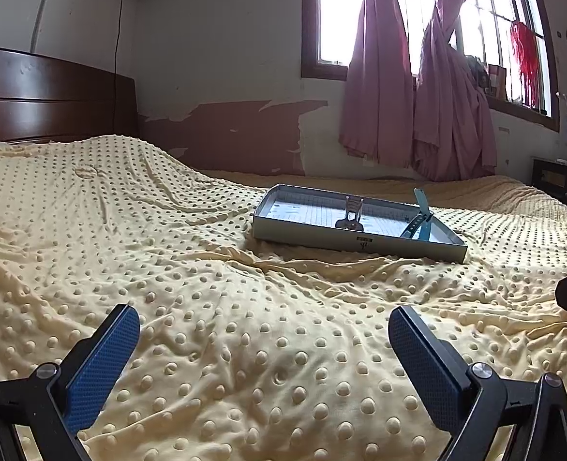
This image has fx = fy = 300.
how far is the spot at pixel (451,212) from the spot at pixel (20,217) in real life
[centimeters]
Answer: approx. 92.0 cm
How much distance separates the camera from the spot at pixel (209,65) (centimeters)?
Answer: approx. 128.0 cm
how far apart the spot at pixel (153,442) and the spot at pixel (308,141)
[centimeters]
Answer: approx. 138.1 cm
From where this photo was taken, how far away is the spot at pixel (308,141) (centimeters)?
Answer: approx. 138.4 cm
how far apart the spot at pixel (209,65) and the spot at pixel (412,40)
[centimeters]
Answer: approx. 106.6 cm
I want the one farther from the camera, the spot at pixel (394,24) or the spot at pixel (451,212).
Answer: the spot at pixel (394,24)
